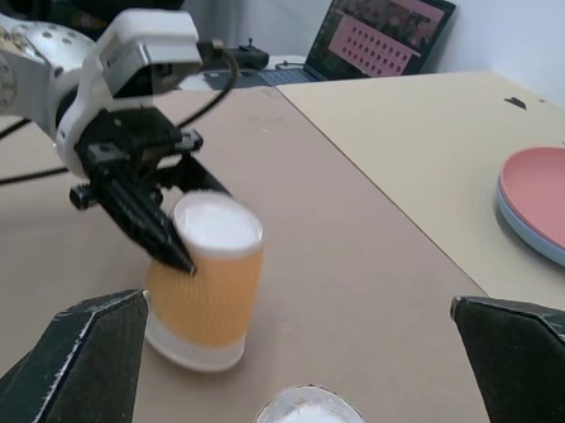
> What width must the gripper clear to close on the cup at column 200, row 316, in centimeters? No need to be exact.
approx. 6 cm
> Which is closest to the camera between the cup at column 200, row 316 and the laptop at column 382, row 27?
the cup
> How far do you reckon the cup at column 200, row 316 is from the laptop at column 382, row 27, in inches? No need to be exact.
approx. 33 in
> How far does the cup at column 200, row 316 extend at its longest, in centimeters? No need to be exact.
approx. 10 cm
